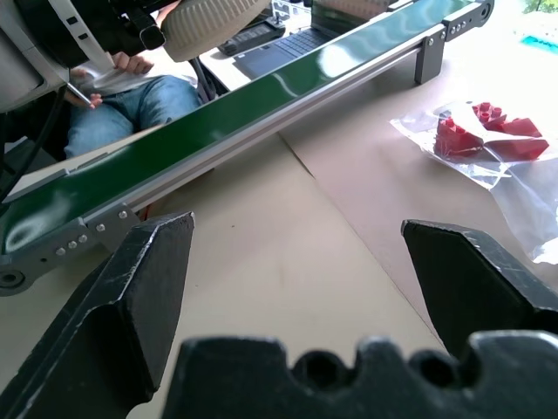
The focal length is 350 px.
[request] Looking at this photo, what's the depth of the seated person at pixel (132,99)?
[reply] The depth of the seated person at pixel (132,99) is 920 millimetres.
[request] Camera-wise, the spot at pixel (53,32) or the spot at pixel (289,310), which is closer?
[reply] Of the spot at pixel (53,32) and the spot at pixel (289,310), nearest the camera position is the spot at pixel (53,32).
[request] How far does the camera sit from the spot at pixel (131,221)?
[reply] Along the camera's viewing axis, the spot at pixel (131,221) is 327 millimetres out.
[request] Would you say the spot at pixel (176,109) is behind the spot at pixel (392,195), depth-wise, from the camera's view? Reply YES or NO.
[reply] YES
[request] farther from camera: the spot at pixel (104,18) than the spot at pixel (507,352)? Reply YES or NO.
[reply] YES
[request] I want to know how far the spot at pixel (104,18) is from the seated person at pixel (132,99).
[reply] The segment joining the spot at pixel (104,18) and the seated person at pixel (132,99) has a length of 770 millimetres.
